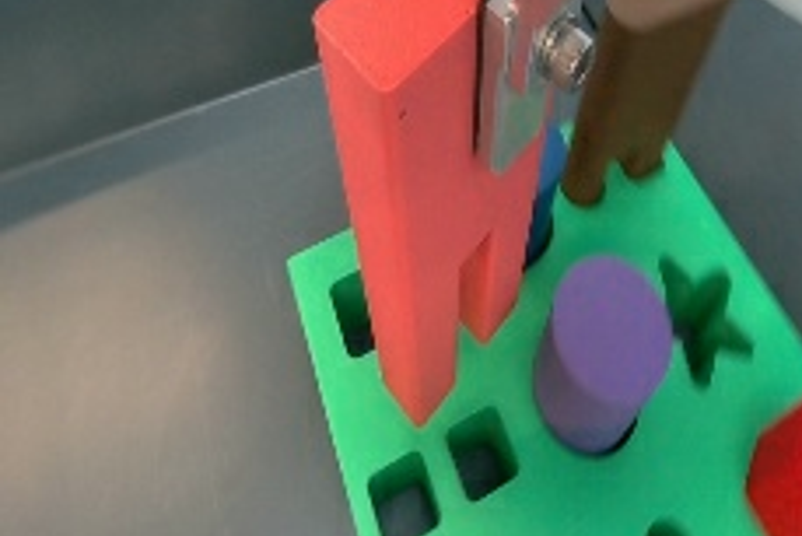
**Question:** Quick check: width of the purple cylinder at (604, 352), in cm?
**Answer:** Maybe 4.7 cm.

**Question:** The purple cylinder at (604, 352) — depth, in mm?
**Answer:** Maybe 220 mm.

